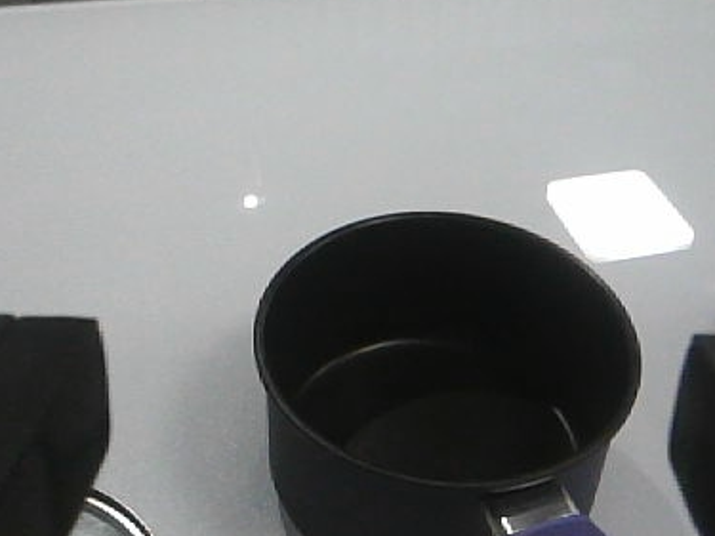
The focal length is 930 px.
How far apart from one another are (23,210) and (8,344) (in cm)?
55.0

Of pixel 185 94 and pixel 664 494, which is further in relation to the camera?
pixel 185 94

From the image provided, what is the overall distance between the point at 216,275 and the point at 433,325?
14.1cm

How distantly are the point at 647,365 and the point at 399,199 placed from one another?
0.664ft

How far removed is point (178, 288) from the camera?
1.854ft

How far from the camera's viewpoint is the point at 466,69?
0.778m

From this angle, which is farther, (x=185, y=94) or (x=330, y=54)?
(x=330, y=54)

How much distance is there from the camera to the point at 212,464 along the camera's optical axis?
18.57 inches

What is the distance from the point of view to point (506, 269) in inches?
18.82

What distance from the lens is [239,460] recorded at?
1.553 ft

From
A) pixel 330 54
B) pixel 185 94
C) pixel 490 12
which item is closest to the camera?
pixel 185 94

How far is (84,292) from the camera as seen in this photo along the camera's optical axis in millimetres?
561

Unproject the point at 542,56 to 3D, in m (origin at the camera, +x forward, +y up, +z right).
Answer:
(0.803, 0.185, 0.163)

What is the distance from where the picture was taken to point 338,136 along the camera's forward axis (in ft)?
2.287

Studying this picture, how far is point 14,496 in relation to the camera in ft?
0.274

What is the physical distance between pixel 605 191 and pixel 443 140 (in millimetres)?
127

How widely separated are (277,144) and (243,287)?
157 millimetres

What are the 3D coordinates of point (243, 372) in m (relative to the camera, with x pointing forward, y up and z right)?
(0.515, -0.056, -0.061)

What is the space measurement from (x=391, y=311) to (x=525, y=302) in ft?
0.250

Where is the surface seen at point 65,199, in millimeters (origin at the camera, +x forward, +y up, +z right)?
(627, 46, -193)

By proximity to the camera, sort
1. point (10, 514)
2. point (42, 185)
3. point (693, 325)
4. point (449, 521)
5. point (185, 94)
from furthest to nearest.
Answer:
1. point (185, 94)
2. point (42, 185)
3. point (693, 325)
4. point (449, 521)
5. point (10, 514)

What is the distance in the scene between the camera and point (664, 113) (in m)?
0.736

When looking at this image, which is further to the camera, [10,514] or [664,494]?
[664,494]
